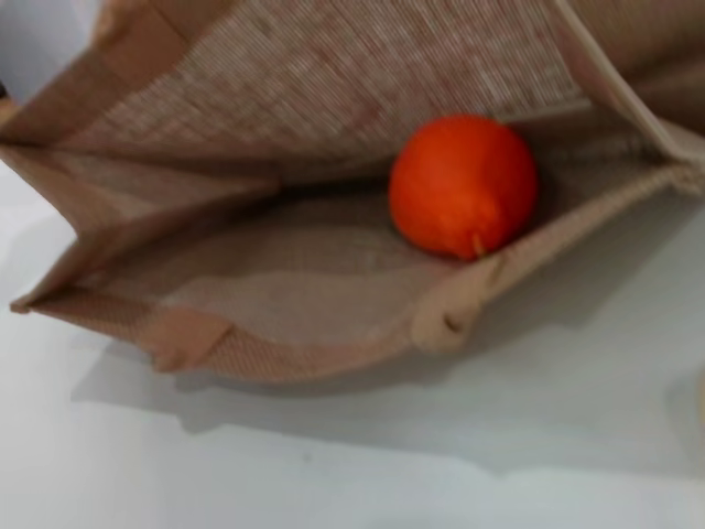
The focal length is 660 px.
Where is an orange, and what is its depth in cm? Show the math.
Pixel: (464, 187)
Endpoints: (392, 171), (535, 201)
Size in pixels = sqrt((535 - 392)^2 + (201 - 171)^2) = 146 px
True size: about 7.9 cm
Distance = focal length * true size / size in pixels = 660 * 7.9 / 146 = 35.7 cm
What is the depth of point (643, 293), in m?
0.342
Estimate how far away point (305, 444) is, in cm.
31.9
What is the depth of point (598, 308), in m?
0.342
